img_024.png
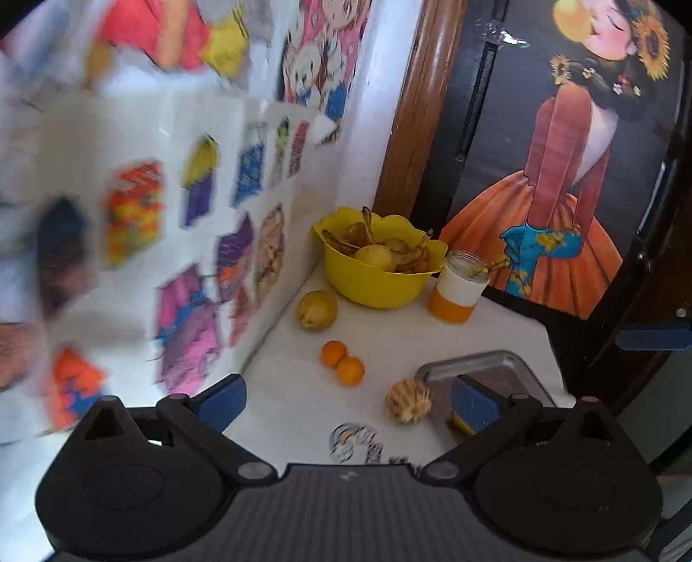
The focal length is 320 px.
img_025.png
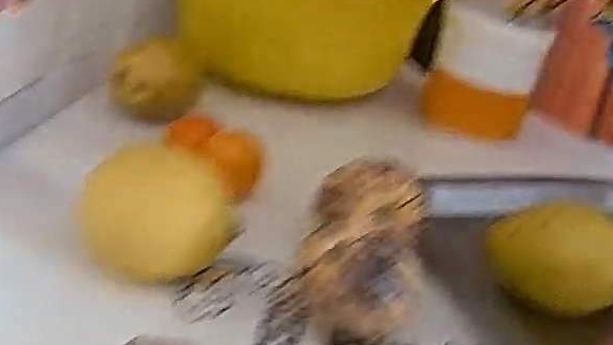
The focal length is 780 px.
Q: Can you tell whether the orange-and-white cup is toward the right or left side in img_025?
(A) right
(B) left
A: A
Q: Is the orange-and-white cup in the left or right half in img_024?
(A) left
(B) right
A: B
